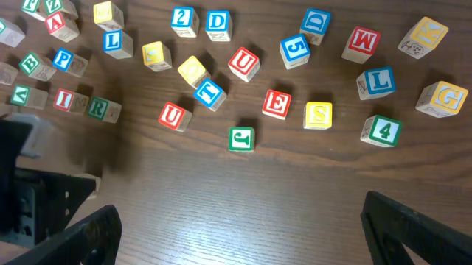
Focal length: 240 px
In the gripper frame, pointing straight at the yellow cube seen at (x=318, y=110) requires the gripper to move down.
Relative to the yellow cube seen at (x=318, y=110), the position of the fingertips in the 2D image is lower.
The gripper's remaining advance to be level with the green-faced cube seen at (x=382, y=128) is 180 mm.
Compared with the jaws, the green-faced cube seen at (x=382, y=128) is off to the right.
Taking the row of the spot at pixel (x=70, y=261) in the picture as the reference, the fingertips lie above it.
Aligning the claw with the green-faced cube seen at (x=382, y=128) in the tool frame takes 170 mm to the right and 39 mm down.
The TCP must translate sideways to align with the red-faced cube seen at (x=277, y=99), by 54 mm to the right.
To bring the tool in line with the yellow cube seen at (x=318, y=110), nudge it right.
